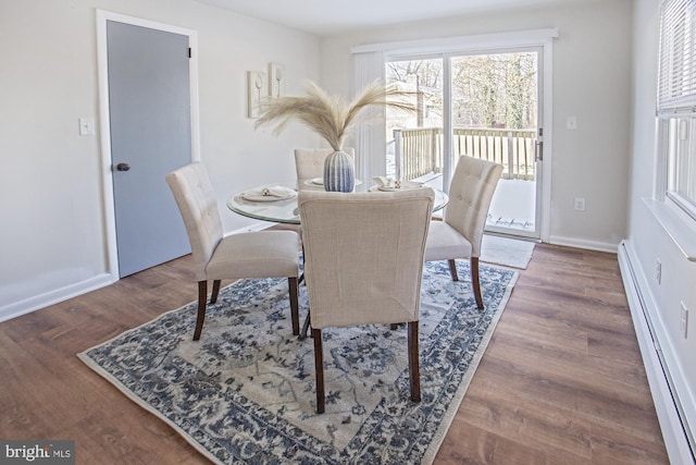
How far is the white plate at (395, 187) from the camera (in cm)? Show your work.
Edge pixels: (375, 189), (422, 183)
Actual size ≈ 30.4 cm
Size in the image = √((422 - 375)² + (189 - 183)²) = 47 px
Focal length ≈ 450 px
Depth = focal length · actual size / size in the image = 450 · 30.4 / 47 = 291.1 cm
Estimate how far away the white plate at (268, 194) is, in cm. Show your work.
Edge pixels: (240, 196), (296, 191)
Actual size ≈ 34.8 cm
Size in the image = √((296 - 240)² + (196 - 191)²) = 56 px
Depth = focal length · actual size / size in the image = 450 · 34.8 / 56 = 279.6 cm
